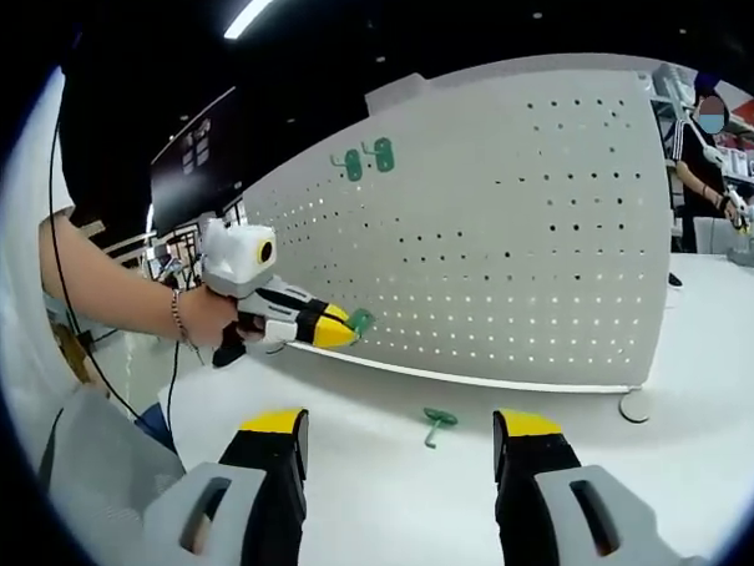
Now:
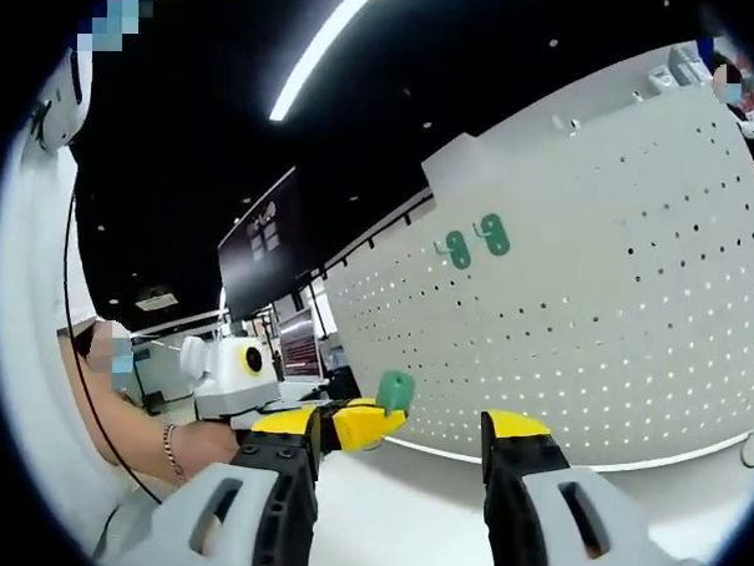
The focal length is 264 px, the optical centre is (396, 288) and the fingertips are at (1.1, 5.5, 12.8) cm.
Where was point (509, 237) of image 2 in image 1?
[395, 158]
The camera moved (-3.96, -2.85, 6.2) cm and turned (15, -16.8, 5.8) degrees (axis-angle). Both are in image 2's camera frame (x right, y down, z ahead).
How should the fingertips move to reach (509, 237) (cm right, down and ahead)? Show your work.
Same point in image 1: (395, 158)
Lens distortion: too large to triangulate
Depth ≈ 25.1 cm
Right of the camera ≈ 11.6 cm
Down from the camera ≈ -5.3 cm
Offset = (right, down, depth) - fingertips = (11.6, -5.3, 25.1) - (1.1, 5.5, 12.8) = (10.5, -10.8, 12.3) cm
Between the fingers? no
